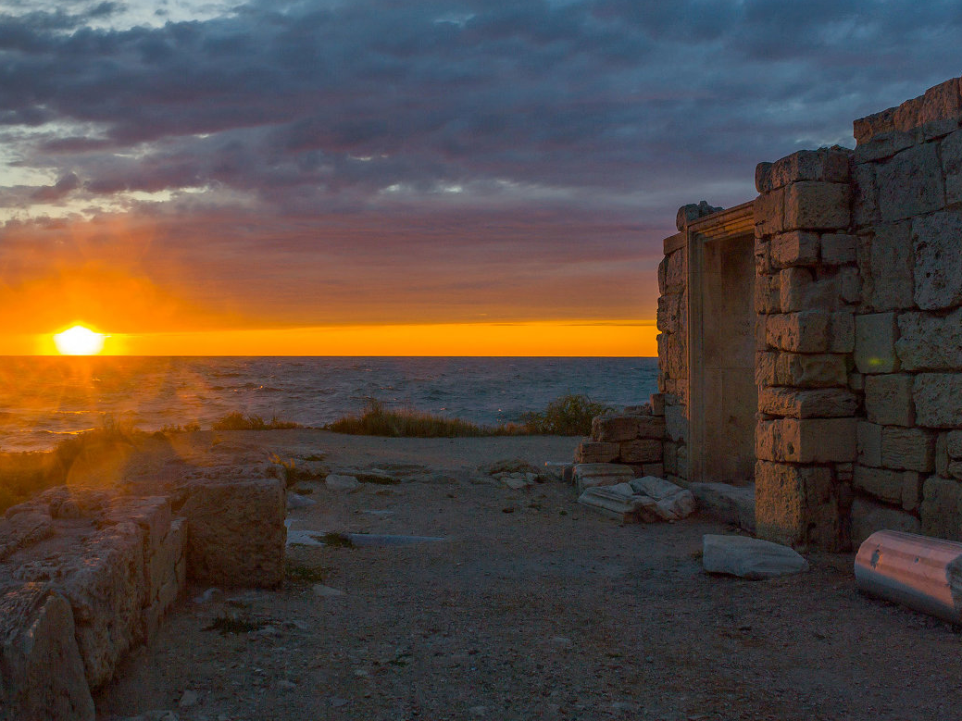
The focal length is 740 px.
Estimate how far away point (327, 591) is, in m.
5.484
